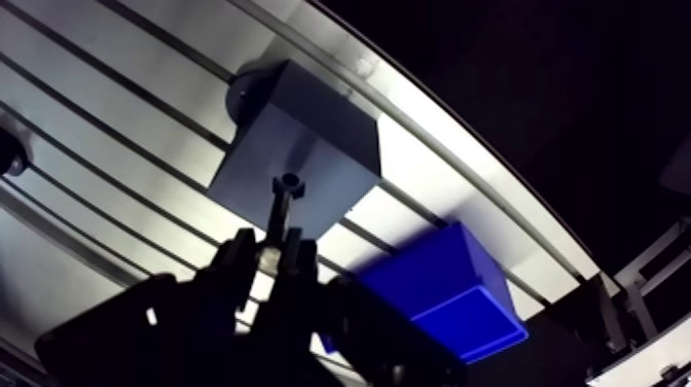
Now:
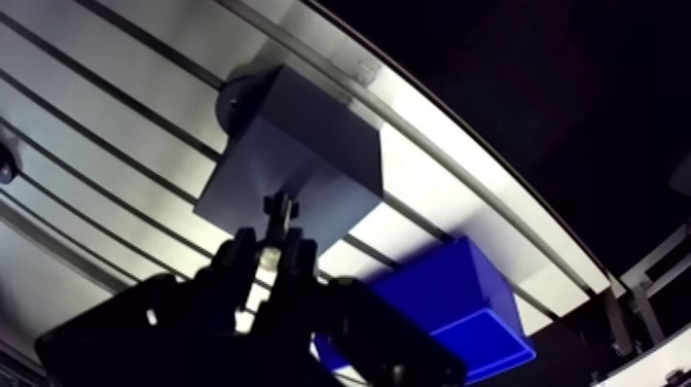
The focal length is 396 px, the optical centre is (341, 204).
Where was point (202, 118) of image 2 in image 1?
[212, 110]
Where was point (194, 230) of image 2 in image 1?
[202, 219]
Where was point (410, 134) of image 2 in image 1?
[406, 124]
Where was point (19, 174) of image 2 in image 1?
[29, 166]
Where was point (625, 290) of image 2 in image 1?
[619, 289]
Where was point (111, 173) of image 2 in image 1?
[122, 163]
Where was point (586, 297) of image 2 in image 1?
[577, 283]
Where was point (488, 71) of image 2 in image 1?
[481, 72]
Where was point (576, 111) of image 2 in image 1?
[568, 111]
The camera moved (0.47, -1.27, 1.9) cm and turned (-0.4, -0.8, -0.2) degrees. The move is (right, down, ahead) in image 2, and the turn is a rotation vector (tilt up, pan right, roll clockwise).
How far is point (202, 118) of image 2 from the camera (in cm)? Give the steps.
Same point in image 1: (212, 110)
Lens distortion: too large to triangulate
Depth ~ 24.8 cm
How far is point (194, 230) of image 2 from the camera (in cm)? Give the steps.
Same point in image 1: (202, 219)
Lens distortion: too large to triangulate
Depth ~ 31.6 cm
